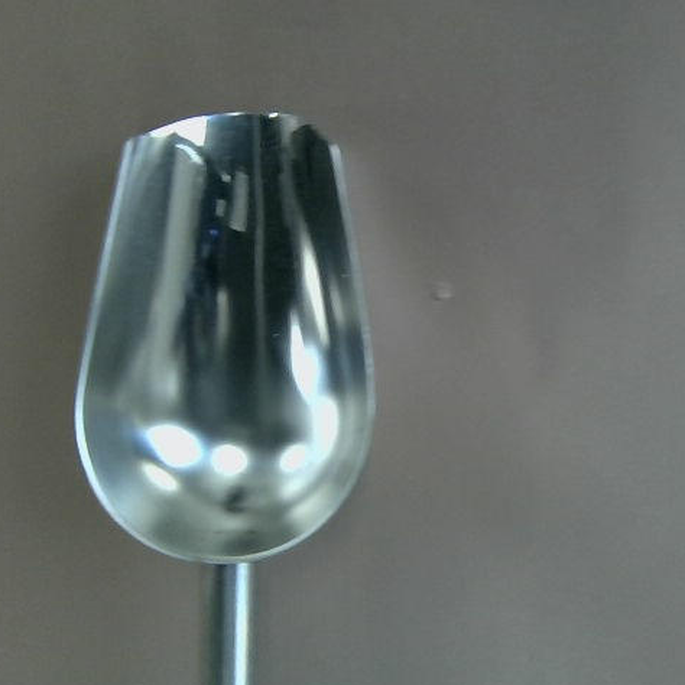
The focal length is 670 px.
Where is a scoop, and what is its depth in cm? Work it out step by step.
Pixel: (226, 401)
Edges: (80, 378), (372, 420)
Size in the image = √((372 − 80)² + (420 − 378)²) = 295 px
True size ≈ 11.2 cm
Depth = focal length × true size / size in the image = 670 × 11.2 / 295 = 25.4 cm
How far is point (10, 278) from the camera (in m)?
0.260
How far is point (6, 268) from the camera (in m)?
0.259
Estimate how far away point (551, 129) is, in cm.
23.8
